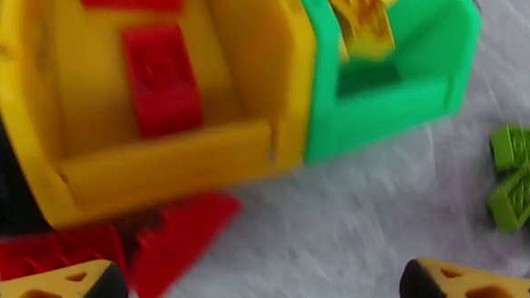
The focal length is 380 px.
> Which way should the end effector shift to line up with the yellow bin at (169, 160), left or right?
left
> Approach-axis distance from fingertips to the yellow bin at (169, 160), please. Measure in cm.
6.2
